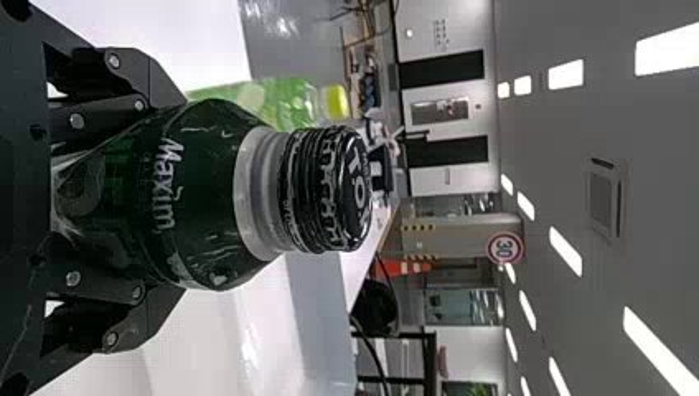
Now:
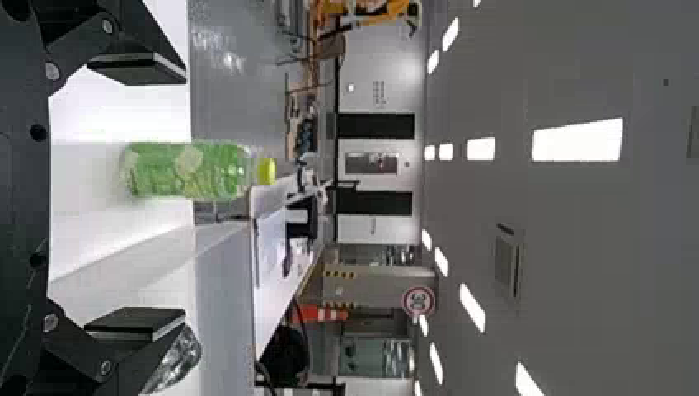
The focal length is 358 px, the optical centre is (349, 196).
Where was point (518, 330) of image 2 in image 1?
[623, 272]
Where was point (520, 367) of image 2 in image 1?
[628, 311]
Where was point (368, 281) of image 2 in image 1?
[448, 232]
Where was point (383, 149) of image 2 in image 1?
[450, 94]
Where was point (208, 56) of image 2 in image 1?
[262, 21]
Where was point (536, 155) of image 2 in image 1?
[639, 70]
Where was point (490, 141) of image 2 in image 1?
[577, 64]
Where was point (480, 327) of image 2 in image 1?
[577, 271]
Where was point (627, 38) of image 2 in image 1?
out of view
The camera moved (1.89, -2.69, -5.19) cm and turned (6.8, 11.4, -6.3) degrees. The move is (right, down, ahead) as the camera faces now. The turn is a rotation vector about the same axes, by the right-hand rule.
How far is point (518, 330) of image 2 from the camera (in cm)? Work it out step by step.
In image 1: (623, 272)
Lens distortion: small
Corrected for the turn = (623, 272) rotated by (-6.8, -11.4, 6.3) degrees = (520, 330)
Parallax in x = 520 - 518 = 2 px, too small to triangulate
Estimated depth: about 394.7 cm
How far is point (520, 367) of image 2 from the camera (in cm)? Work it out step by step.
In image 1: (628, 311)
Lens distortion: small
Corrected for the turn = (628, 311) rotated by (-6.8, -11.4, 6.3) degrees = (523, 367)
Parallax in x = 523 - 520 = 3 px, too small to triangulate
Estimated depth: about 380.9 cm
